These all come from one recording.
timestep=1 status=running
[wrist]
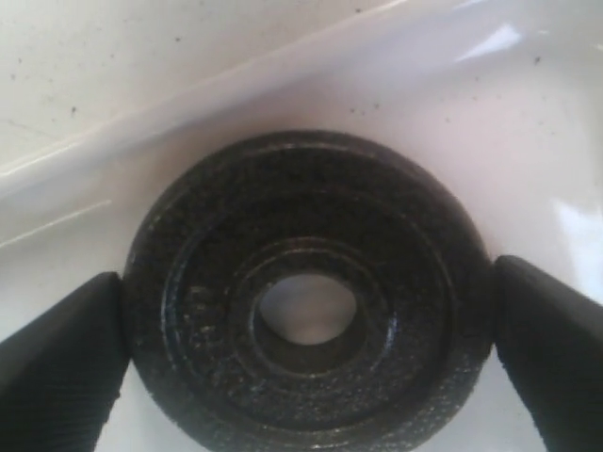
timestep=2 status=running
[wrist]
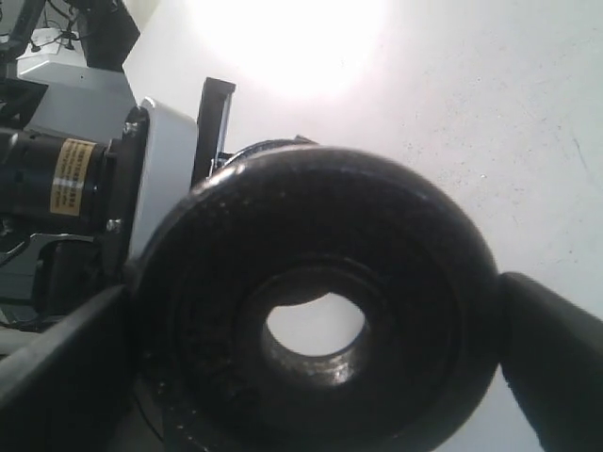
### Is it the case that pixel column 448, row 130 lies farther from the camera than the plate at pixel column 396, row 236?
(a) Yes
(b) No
a

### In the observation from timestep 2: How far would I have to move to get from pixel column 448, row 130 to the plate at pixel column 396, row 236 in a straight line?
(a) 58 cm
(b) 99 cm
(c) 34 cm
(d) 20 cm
c

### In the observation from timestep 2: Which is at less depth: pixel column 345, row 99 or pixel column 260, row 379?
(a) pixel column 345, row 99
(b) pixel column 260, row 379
b

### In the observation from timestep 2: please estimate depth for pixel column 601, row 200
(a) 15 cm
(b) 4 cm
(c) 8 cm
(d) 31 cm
d

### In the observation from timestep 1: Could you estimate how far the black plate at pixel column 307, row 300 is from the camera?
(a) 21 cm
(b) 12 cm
b

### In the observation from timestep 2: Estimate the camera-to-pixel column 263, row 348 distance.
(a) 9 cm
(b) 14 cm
a

